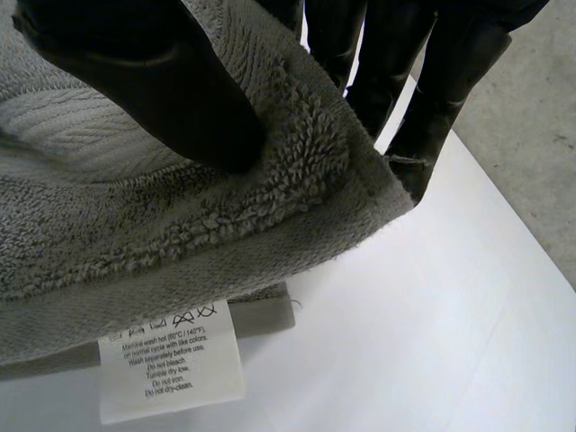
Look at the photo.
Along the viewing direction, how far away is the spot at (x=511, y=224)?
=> Close to 53.3 centimetres.
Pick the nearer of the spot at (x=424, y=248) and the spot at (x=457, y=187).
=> The spot at (x=424, y=248) is the nearer one.
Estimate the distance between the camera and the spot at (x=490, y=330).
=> I'd say 38.7 centimetres.
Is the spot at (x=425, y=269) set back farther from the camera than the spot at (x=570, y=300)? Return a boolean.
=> False
